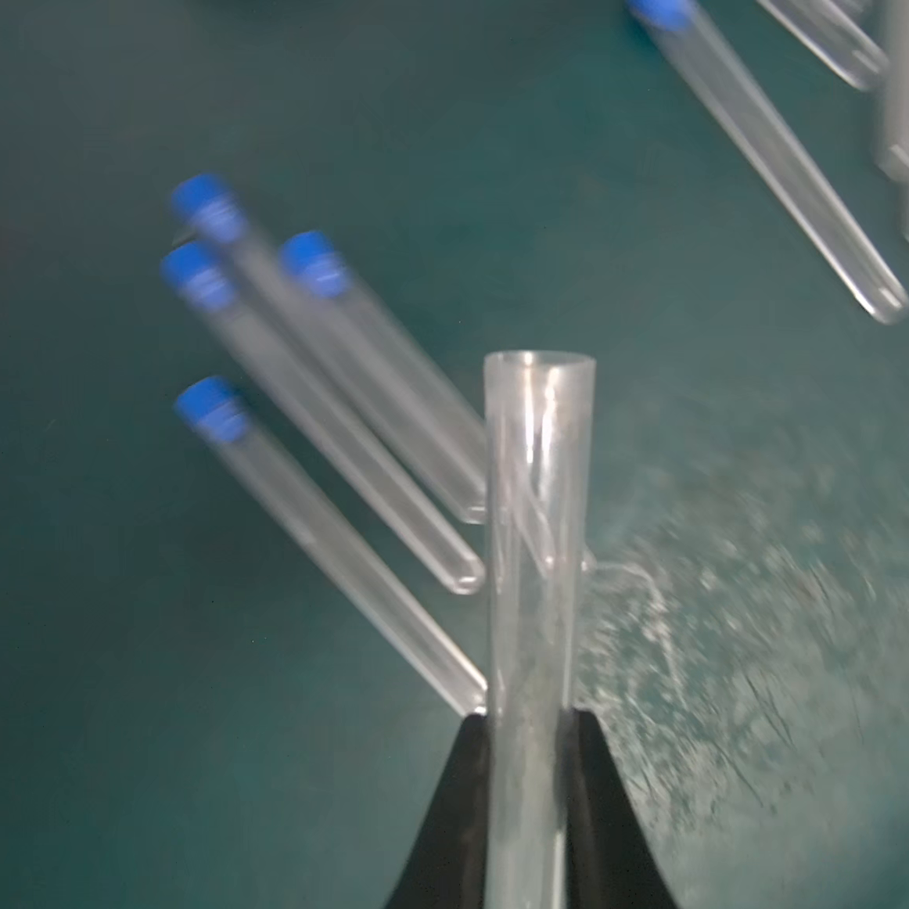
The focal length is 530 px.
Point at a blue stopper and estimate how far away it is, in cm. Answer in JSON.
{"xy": [208, 405], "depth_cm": 19.4}
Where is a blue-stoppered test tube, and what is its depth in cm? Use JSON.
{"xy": [714, 76], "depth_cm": 20.9}
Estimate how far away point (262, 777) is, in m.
0.194
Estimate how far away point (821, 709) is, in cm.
20.5
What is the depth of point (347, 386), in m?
0.198
